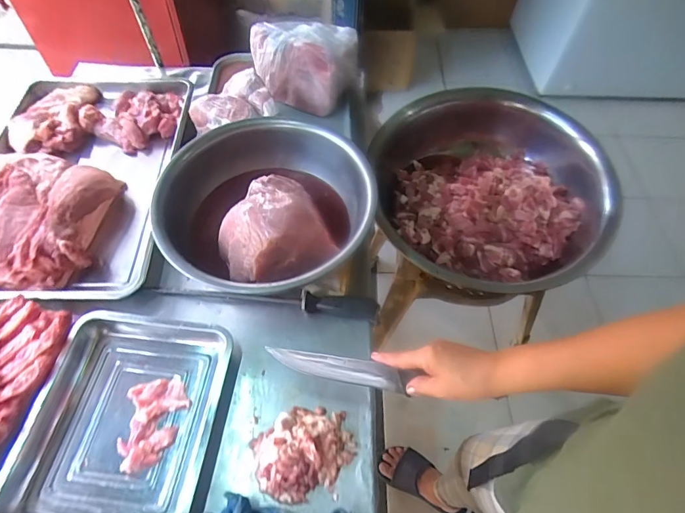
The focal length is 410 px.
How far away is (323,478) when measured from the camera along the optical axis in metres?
0.572

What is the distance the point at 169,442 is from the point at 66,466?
0.468 feet

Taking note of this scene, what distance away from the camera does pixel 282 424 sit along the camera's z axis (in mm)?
595

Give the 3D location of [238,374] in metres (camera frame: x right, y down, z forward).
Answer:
(-0.168, 0.190, 0.654)

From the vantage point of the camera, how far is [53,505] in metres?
0.549

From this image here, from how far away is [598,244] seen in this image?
36.42 inches

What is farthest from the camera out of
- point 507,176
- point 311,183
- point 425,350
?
point 507,176

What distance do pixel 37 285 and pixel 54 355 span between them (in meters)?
0.151

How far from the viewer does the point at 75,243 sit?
0.709 meters

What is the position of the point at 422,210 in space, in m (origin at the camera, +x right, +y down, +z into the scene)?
(0.208, -0.120, 1.056)

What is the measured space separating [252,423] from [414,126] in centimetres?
89.0

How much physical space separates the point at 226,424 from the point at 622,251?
2.055 meters

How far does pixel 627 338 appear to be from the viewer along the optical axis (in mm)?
382

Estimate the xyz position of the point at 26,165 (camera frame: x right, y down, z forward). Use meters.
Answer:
(-0.626, -0.180, 0.814)

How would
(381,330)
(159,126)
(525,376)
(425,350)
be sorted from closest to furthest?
1. (525,376)
2. (425,350)
3. (159,126)
4. (381,330)

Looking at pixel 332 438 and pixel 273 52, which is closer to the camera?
pixel 332 438

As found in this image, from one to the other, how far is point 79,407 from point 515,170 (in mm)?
1082

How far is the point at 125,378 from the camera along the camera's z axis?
651 mm

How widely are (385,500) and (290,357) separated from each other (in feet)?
2.701

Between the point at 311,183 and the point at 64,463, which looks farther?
the point at 311,183

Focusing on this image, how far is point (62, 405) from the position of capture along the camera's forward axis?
2.058 feet

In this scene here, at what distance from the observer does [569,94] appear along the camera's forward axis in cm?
208.1
